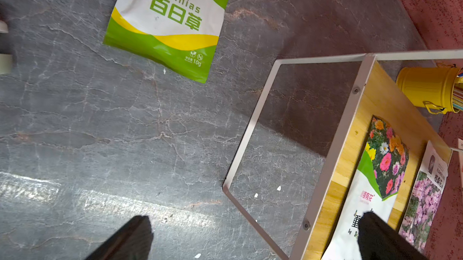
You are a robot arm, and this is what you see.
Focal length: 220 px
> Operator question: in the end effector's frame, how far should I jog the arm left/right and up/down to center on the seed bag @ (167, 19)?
10.0 cm to the left / 5.4 cm up
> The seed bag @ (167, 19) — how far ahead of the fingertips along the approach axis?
about 20.3 cm
